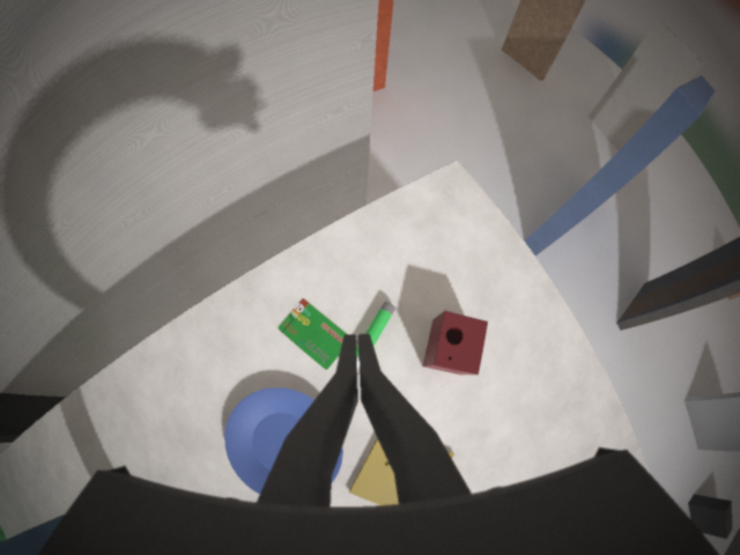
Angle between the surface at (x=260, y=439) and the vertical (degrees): 90
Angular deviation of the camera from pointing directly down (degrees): 18
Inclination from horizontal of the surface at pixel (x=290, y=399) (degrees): 24
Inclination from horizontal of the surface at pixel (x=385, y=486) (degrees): 0
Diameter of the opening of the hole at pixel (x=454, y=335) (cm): 2.1
